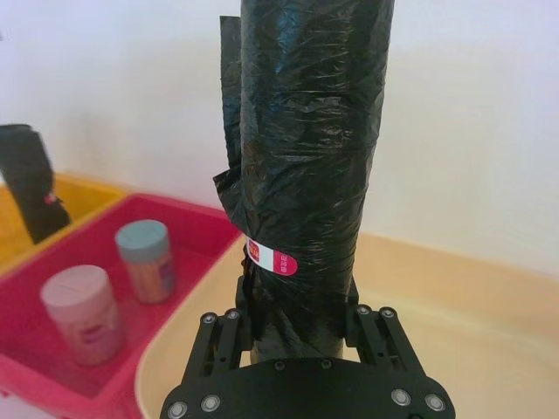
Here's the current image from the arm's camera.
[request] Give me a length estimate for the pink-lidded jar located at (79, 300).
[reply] approx. 0.089m
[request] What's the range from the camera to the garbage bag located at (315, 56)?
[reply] approx. 0.097m
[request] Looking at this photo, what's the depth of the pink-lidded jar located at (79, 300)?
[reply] approx. 0.276m
